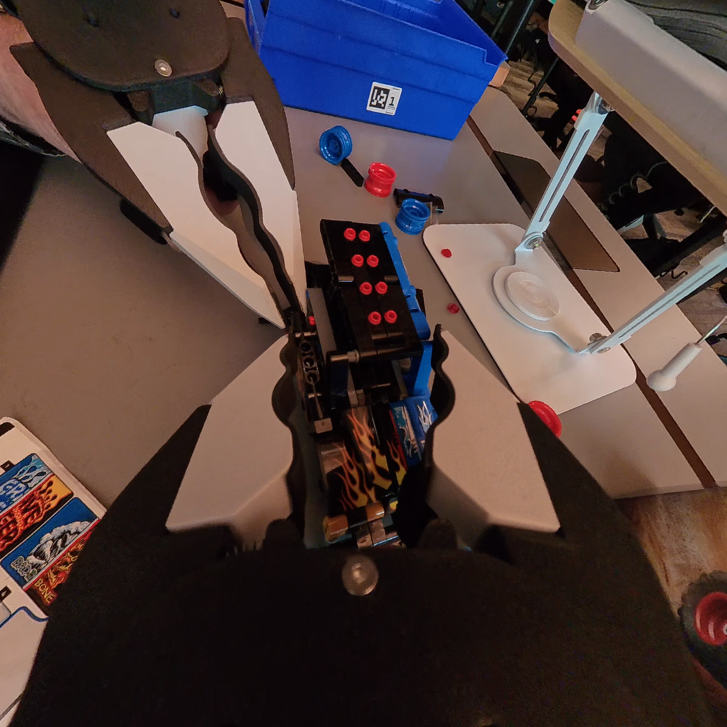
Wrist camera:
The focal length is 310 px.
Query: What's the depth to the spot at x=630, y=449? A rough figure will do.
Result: 26 centimeters.
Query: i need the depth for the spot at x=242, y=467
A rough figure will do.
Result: 7 centimeters.
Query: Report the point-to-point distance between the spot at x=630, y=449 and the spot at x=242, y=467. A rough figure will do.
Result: 32 centimeters.
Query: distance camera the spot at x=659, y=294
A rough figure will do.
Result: 41 centimeters.
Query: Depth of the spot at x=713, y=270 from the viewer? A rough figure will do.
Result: 18 centimeters.
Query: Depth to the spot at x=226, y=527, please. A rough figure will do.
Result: 6 centimeters.
